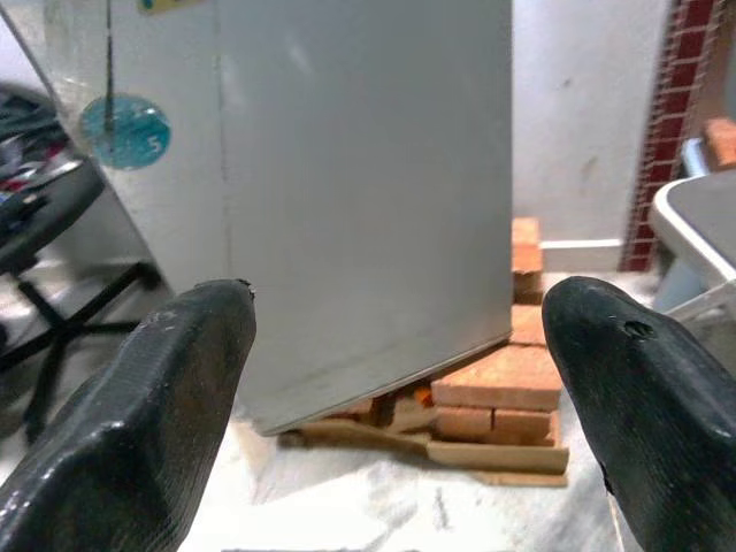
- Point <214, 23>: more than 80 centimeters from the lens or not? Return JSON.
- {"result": false}
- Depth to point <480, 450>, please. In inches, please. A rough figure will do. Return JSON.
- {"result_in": 31}
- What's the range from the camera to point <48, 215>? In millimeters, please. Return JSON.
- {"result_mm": 941}
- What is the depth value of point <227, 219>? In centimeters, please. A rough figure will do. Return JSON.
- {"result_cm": 50}
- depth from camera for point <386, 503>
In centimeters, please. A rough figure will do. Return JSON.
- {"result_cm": 81}
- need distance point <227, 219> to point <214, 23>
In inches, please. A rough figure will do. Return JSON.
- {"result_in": 7}
